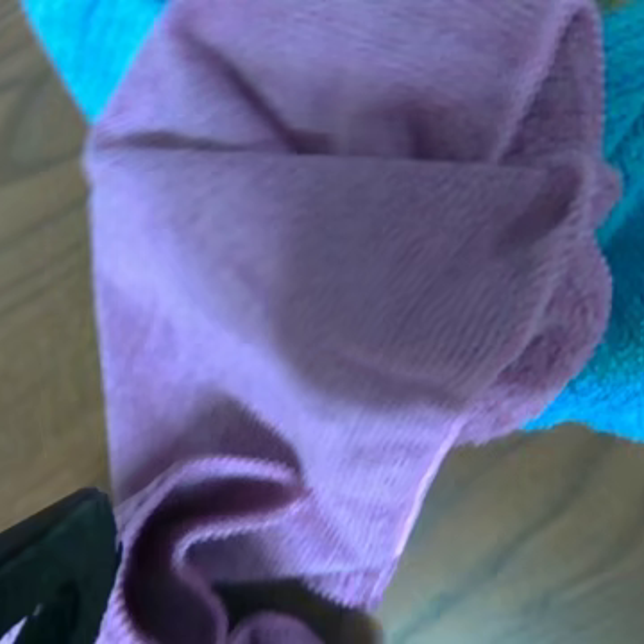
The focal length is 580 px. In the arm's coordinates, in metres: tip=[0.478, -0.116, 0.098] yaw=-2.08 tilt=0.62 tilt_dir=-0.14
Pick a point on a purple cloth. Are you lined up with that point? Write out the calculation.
Purple cloth: at (353, 177)
Spot straight below the gripper: (438, 482)
Error right in the picture ≈ -0.011 m
Error up in the picture ≈ 0.071 m
Picture right, in the arm's axes = (cos(yaw), sin(yaw)) = (cos(-2.08), sin(-2.08)) = (-0.487, -0.873)
Picture up, in the arm's axes = (-sin(yaw), cos(yaw)) = (0.873, -0.487)
Move = error right × picture right + error up × picture up = -0.011 × (-0.487, -0.873) + 0.071 × (0.873, -0.487) = (0.067, -0.025) m
New position = tip + move = (0.478, -0.116) + (0.067, -0.025) = (0.545, -0.141) m
Distance to move = √(0.067² + (-0.025)²) = 0.072 m
Lined up (within 0.02 m)? 0.072 ≥ 0.02, so no
